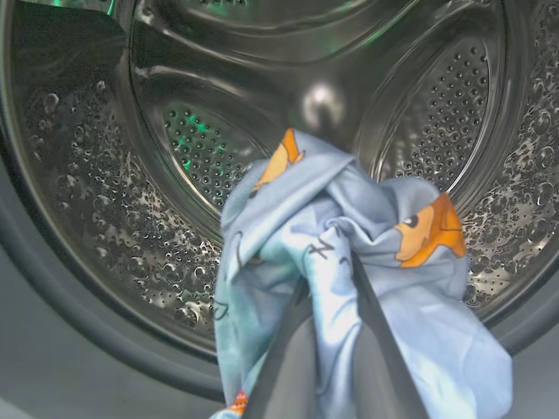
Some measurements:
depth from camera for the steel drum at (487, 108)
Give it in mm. 364mm
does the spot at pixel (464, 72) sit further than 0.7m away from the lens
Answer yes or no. no
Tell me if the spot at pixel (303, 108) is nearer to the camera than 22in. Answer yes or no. yes
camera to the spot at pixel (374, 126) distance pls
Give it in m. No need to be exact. 0.40m
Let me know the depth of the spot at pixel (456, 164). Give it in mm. 407mm
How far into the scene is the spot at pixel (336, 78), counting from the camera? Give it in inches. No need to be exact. 15in
